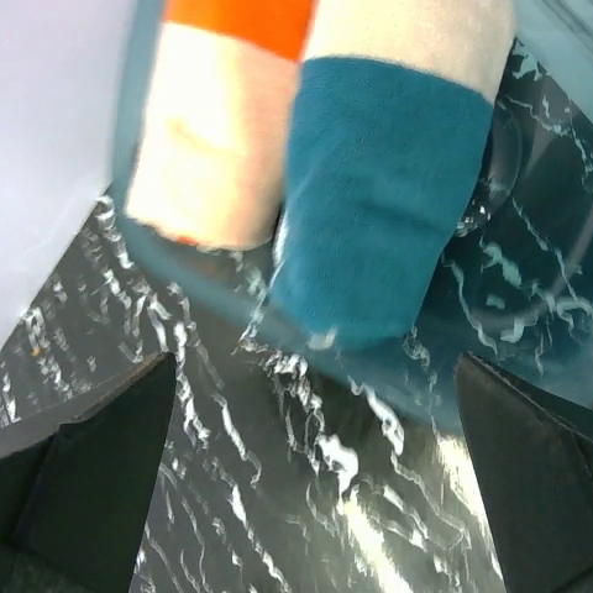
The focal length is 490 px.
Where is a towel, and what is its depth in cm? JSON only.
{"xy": [402, 74], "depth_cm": 21.1}
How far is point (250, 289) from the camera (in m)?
0.396
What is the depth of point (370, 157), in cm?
22.1
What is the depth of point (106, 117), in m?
0.432
